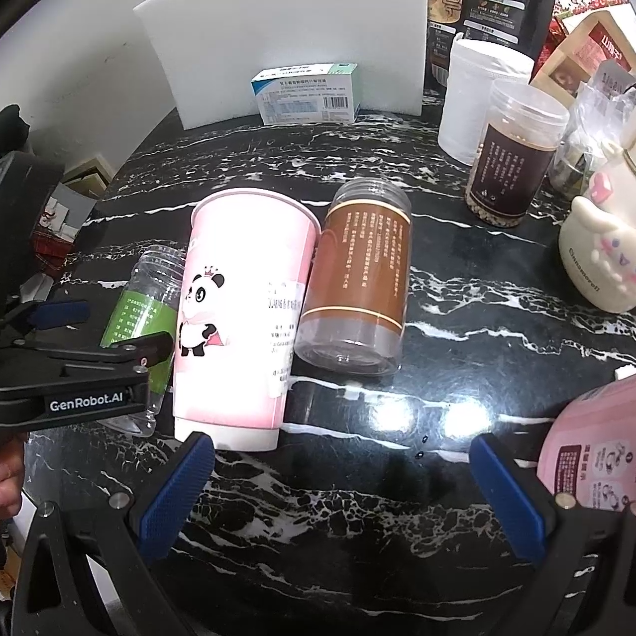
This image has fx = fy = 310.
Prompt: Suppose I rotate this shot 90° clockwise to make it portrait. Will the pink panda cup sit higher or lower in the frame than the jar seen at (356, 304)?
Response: higher

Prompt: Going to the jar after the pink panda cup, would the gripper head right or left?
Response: right

